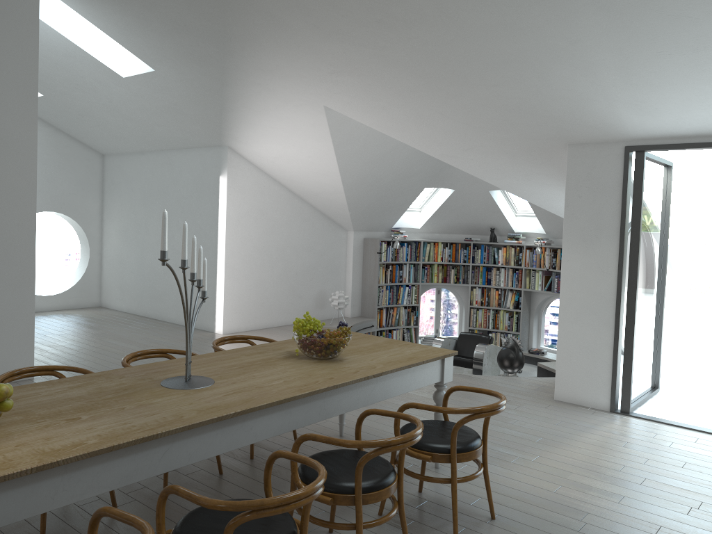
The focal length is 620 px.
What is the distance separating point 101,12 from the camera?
20.0 feet

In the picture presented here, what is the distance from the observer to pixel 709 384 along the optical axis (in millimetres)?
6765

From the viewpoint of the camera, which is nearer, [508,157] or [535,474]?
[535,474]

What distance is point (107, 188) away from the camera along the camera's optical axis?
34.6ft

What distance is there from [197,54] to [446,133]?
2674mm

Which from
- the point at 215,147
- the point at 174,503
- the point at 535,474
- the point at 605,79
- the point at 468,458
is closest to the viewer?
the point at 468,458

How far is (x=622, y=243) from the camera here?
552cm

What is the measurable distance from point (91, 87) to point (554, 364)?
681cm

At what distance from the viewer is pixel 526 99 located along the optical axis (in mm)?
5366

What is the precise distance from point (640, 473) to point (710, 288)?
18.9 m

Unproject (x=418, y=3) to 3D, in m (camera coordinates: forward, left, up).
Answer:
(4.62, -0.47, 1.83)

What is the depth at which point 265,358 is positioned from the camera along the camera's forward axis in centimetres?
372

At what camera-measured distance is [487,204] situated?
10.5 meters

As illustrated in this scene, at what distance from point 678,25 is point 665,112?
1047 millimetres

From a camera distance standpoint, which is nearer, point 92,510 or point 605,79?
point 92,510

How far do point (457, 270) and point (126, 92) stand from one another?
20.6ft

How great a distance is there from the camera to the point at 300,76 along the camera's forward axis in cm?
614

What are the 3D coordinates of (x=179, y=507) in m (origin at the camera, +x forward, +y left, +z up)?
(3.47, 0.99, -1.46)

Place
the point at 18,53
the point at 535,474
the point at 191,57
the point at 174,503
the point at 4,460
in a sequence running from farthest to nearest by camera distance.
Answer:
the point at 191,57, the point at 18,53, the point at 535,474, the point at 174,503, the point at 4,460

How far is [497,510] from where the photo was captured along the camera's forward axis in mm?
3584

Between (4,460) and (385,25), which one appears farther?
(385,25)

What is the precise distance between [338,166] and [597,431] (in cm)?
450

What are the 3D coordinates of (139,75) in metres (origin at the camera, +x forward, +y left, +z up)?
(7.20, 2.53, 2.02)
